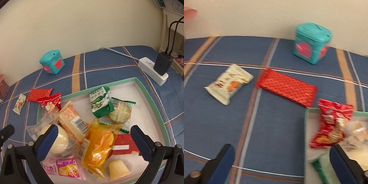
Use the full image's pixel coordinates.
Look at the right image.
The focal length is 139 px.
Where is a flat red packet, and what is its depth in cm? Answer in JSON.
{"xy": [287, 89], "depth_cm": 27.9}
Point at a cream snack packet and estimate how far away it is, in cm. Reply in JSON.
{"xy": [228, 84], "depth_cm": 26.7}
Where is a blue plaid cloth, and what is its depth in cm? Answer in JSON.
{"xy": [191, 116], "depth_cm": 24.4}
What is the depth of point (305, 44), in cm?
31.0
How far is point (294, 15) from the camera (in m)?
0.337
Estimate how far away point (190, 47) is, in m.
0.374
